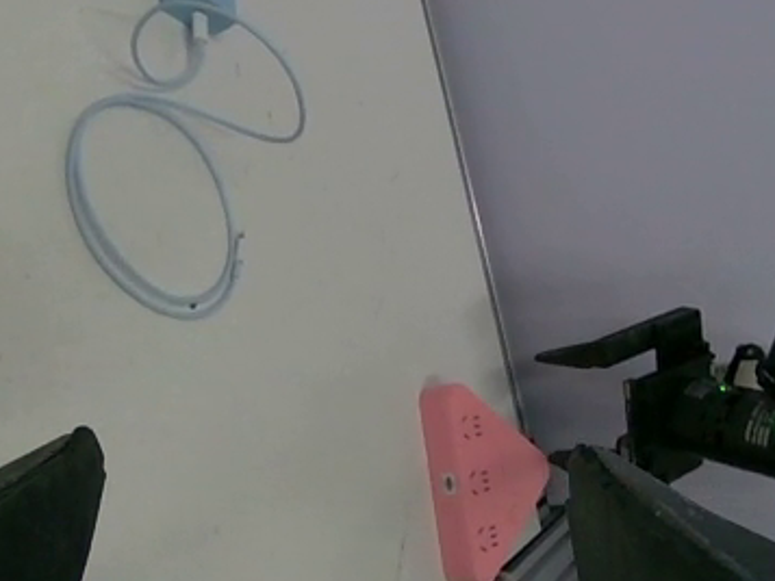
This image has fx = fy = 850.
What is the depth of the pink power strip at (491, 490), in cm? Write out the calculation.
True span ≈ 13.1 cm
Edges: (478, 397), (502, 566)
Span in the image = √((502 − 478)² + (566 − 397)²) = 171 px
Distance = focal length × true span / span in the image = 850 × 13.1 / 171 = 65.1 cm
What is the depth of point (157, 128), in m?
0.468
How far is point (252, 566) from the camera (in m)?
0.473
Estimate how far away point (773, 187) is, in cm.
71.2
